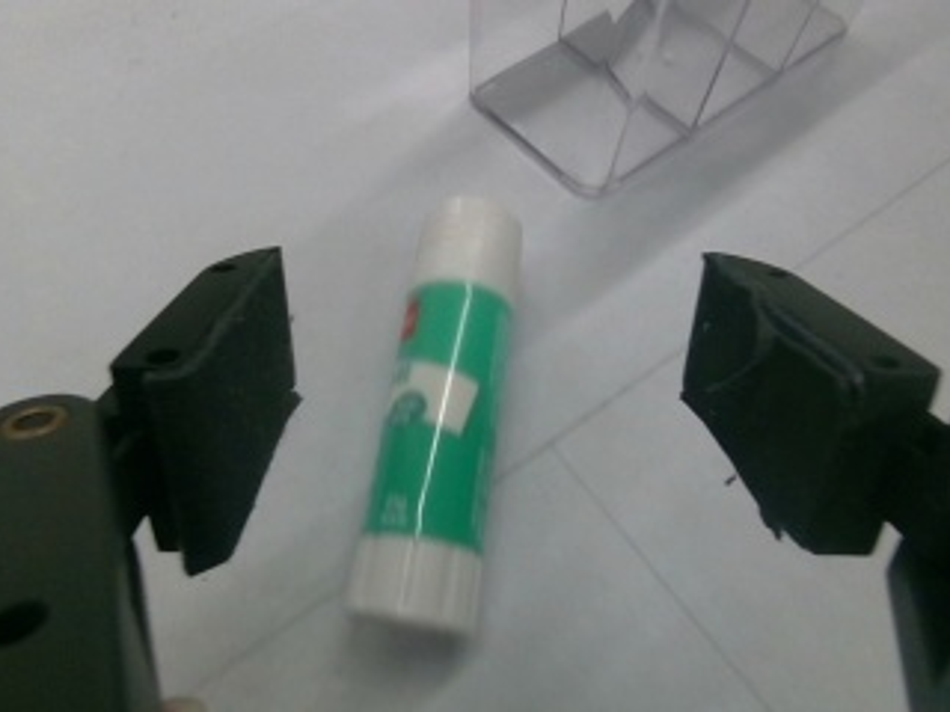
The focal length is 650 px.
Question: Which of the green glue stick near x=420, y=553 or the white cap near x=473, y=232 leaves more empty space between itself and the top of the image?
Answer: The green glue stick

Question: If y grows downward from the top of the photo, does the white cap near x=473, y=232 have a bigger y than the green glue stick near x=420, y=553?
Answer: No

